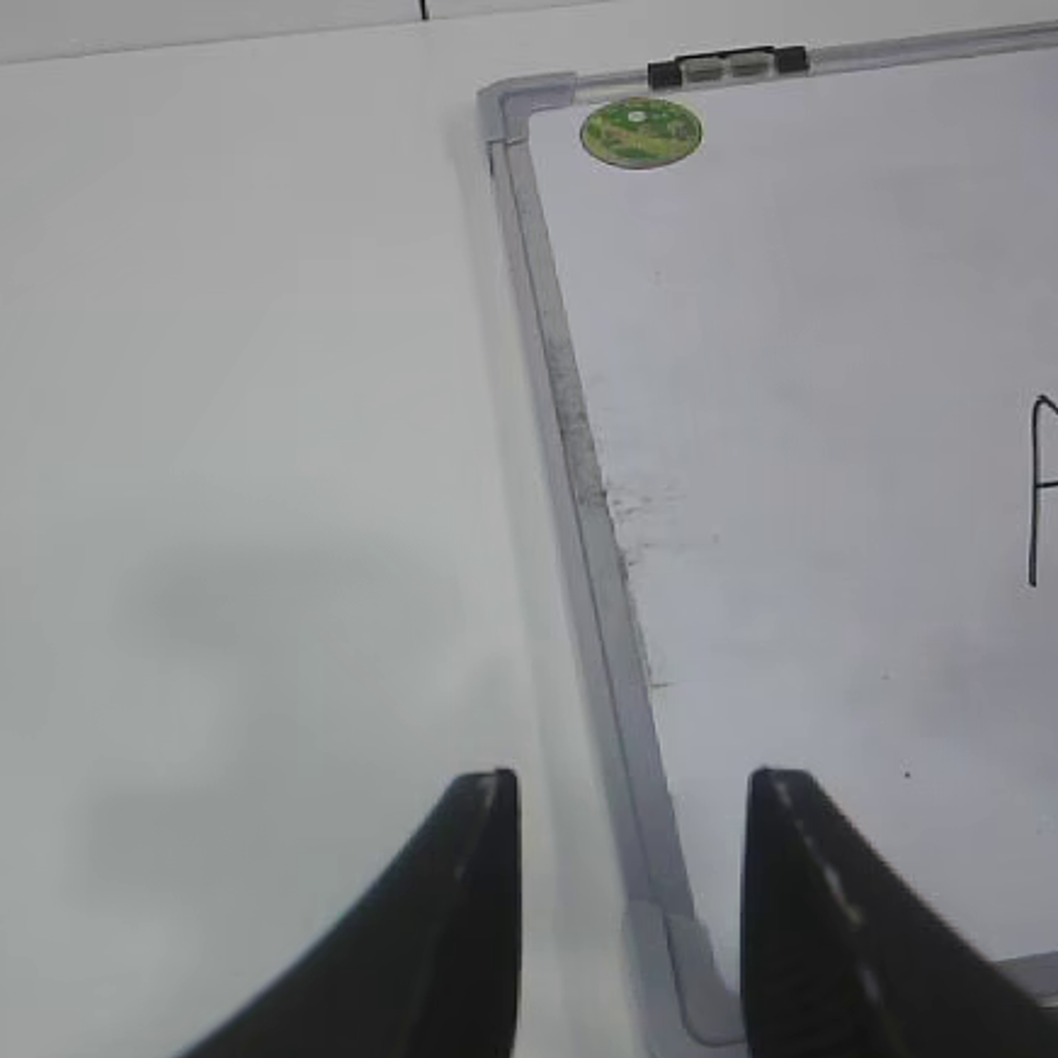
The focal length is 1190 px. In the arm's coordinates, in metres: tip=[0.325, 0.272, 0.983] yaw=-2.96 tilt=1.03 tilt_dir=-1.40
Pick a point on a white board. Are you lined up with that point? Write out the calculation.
White board: pixel (828, 314)
Where the gripper would land if lowered straight down: below the picture
Offset right in the picture ≈ 0.084 m
Offset up in the picture ≈ 0.308 m
Picture right, in the arm's axes = (cos(yaw), sin(yaw)) = (cos(-2.96), sin(-2.96)) = (-0.984, -0.181)
Picture up, in the arm's axes = (-sin(yaw), cos(yaw)) = (0.181, -0.984)
Move = offset right · picture right + offset up · picture up = 0.084 · (-0.984, -0.181) + 0.308 · (0.181, -0.984) = (-0.027, -0.318) m
Goal = tip + move = (0.325, 0.272) + (-0.027, -0.318) = (0.298, -0.046) m
Length of the move = √((-0.027)² + (-0.318)²) = 0.319 m
Lined up (within 0.02 m)? 0.319 ≥ 0.02, so no
